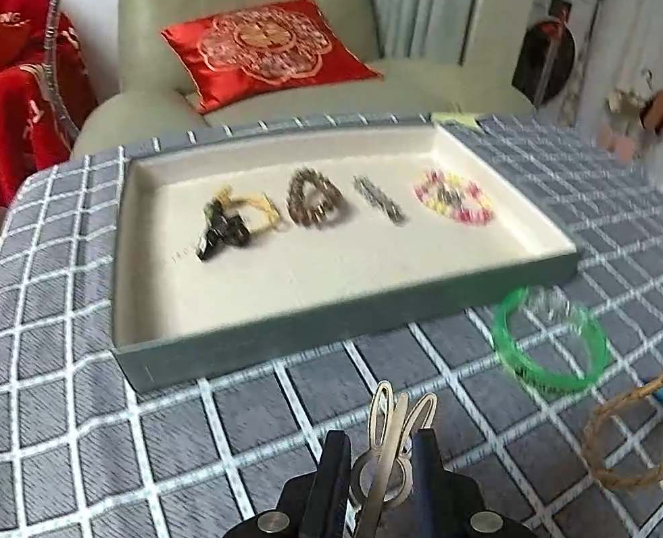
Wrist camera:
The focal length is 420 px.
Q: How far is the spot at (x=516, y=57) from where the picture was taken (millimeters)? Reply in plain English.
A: The estimated depth of the spot at (x=516, y=57) from the camera is 1252 mm.
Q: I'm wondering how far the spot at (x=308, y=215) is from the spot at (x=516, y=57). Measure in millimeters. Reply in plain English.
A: A straight line from the spot at (x=516, y=57) to the spot at (x=308, y=215) would be 1376 mm long.
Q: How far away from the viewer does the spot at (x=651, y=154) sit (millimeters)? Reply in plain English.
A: From the look of it, the spot at (x=651, y=154) is 1745 mm from the camera.
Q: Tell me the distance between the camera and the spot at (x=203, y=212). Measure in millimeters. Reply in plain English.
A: The spot at (x=203, y=212) is at a depth of 301 mm.
